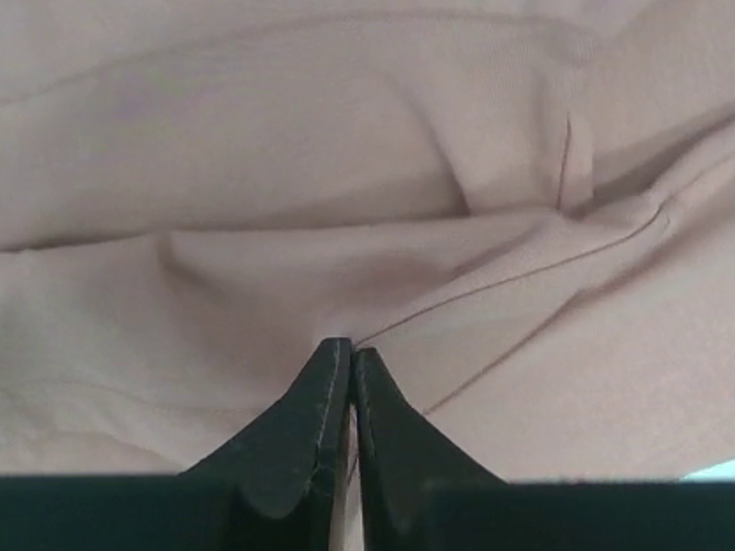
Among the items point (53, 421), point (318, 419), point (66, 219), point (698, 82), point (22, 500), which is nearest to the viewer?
point (22, 500)

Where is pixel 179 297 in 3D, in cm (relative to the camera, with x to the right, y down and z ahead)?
(-5.1, 0.6, 18.8)

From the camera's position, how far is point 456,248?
18.0 centimetres

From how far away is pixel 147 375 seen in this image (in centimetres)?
19.3

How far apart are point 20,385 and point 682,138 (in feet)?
0.64

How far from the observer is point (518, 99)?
0.554ft

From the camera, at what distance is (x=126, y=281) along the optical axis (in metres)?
0.18

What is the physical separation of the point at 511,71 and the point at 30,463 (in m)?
0.18

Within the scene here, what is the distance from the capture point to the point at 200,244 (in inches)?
7.24

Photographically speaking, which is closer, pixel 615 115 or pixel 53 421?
pixel 615 115

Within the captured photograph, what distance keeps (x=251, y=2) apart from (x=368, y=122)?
40 mm

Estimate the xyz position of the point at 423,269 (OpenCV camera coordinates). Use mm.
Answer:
(15, -2, 182)

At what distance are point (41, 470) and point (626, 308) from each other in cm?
18.3

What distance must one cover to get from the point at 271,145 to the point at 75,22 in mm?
55

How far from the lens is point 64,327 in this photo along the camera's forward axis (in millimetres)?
188

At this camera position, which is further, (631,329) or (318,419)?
(631,329)

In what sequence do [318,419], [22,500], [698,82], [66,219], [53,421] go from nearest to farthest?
1. [22,500]
2. [318,419]
3. [698,82]
4. [66,219]
5. [53,421]

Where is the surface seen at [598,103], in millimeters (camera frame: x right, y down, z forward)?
(56, -42, 168)

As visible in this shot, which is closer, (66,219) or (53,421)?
(66,219)

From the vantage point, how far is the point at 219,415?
0.652 feet

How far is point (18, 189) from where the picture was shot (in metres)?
0.18

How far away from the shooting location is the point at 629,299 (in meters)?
0.18

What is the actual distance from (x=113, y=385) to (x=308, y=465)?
5.23 inches
